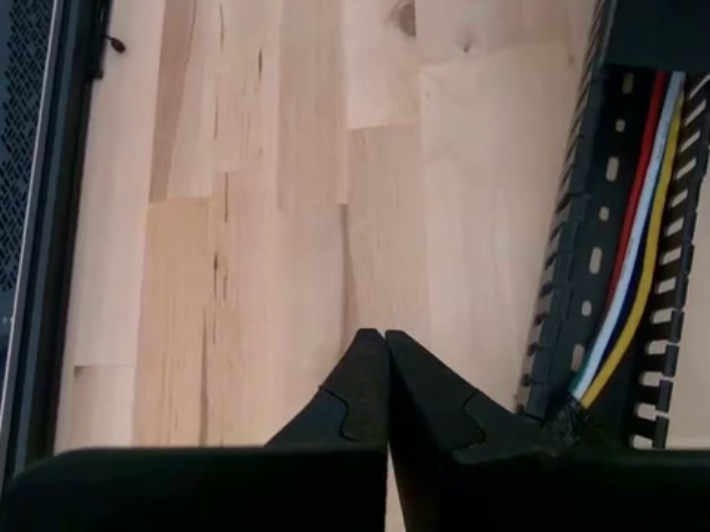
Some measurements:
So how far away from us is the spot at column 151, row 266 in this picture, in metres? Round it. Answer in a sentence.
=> From where the picture was taken, the spot at column 151, row 266 is about 0.30 metres away.
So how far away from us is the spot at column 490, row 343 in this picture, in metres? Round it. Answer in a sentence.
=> From where the picture was taken, the spot at column 490, row 343 is about 0.25 metres away.
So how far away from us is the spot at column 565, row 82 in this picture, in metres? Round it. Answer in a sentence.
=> From where the picture was taken, the spot at column 565, row 82 is about 0.27 metres away.
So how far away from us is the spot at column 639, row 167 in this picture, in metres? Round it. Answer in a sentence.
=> From where the picture was taken, the spot at column 639, row 167 is about 0.21 metres away.
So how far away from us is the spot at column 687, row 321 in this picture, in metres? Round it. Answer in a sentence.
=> From where the picture was taken, the spot at column 687, row 321 is about 0.23 metres away.
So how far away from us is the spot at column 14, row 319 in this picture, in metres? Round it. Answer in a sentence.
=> From where the picture was taken, the spot at column 14, row 319 is about 0.29 metres away.
